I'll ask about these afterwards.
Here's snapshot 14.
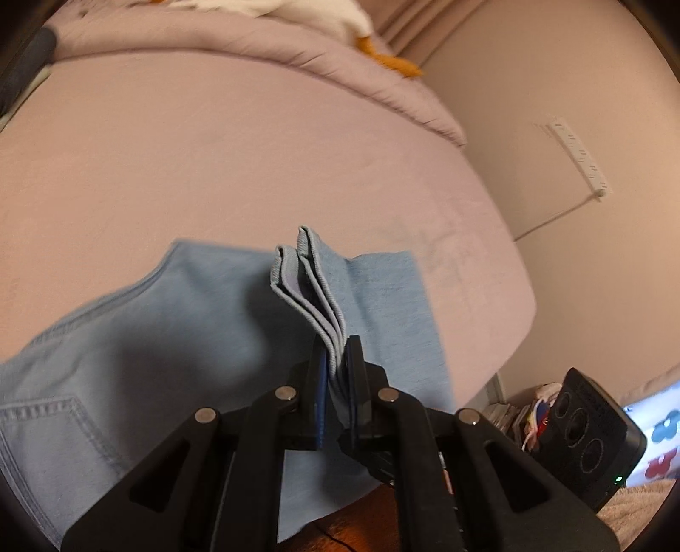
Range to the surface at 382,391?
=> Around 8.1 cm.
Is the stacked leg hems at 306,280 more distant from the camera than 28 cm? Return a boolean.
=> False
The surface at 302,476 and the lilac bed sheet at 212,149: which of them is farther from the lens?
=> The lilac bed sheet at 212,149.
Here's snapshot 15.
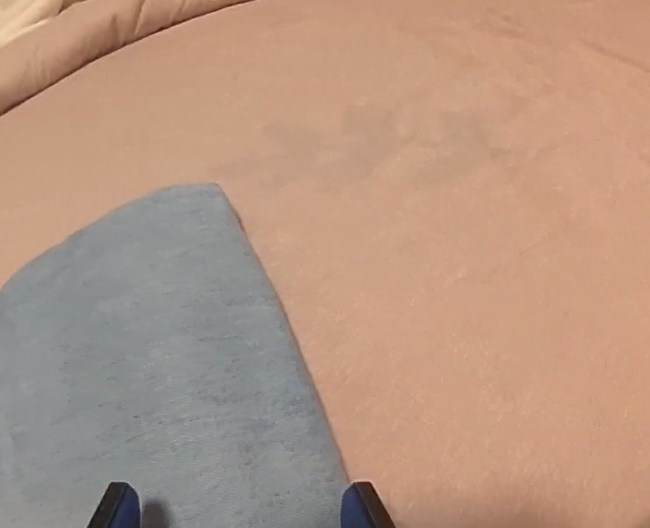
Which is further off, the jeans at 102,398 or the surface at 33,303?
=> The surface at 33,303.
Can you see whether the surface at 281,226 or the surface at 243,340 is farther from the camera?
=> The surface at 281,226.
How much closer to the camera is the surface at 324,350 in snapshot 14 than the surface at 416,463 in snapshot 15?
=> 2.1 cm.
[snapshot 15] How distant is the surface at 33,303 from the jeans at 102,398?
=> Around 6.9 cm.
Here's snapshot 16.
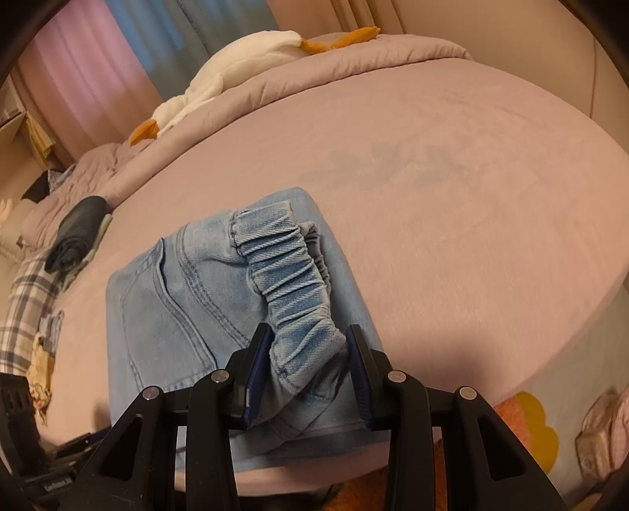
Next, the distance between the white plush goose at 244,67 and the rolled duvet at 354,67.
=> Around 34.4 cm.
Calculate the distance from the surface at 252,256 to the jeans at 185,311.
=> Around 6.2 cm.
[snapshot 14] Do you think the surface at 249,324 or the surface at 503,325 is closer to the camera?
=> The surface at 249,324.
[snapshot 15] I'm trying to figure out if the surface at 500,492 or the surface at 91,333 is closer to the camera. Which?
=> The surface at 500,492.
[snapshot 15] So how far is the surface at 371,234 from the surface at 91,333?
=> Around 12.0 cm.
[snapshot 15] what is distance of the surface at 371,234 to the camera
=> Around 20.3 cm.
